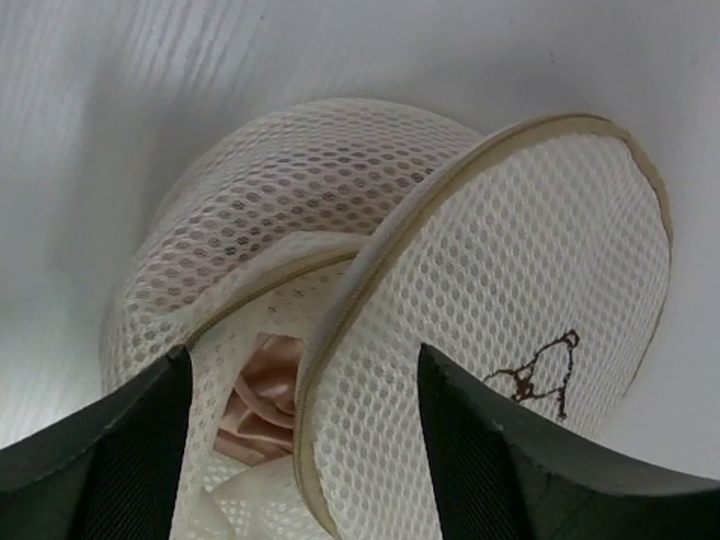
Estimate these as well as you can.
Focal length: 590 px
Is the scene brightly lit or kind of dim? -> It's fairly dim, with soft, greyish light.
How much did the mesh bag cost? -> Can't tell, nothing in the photo shows its price.
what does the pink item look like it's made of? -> It looks like a smooth, shiny fabric, something like satin.
Depth of the spot @ (263, 397) from the viewer? -> The depth is 202 millimetres.
If I'm looking through this camera, how far away is the black bra drawing @ (539, 373)? -> The depth is 202 millimetres.
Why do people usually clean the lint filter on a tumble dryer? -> Built-up lint blocks airflow, which slows drying and can be a fire risk.
In terms of distance to the camera, which is greater: the spot at pixel (612, 246) or the spot at pixel (652, 487)? -> It would be the spot at pixel (612, 246).
i need the depth for the spot at pixel (471, 335) -> It's 181 millimetres away.
